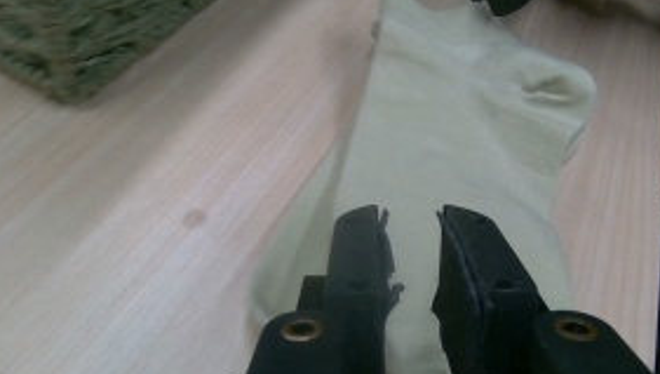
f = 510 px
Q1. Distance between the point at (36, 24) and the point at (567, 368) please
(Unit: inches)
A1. That's roughly 5.7 in.

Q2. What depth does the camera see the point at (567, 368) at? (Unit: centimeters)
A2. It's about 6.0 cm away.

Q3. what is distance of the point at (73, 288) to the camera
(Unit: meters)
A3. The point at (73, 288) sits about 0.132 m away.

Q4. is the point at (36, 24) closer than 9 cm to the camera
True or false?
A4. False

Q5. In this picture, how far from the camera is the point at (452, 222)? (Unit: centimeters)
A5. I'd say 10.0 cm.

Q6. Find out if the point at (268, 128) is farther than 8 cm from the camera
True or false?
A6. True

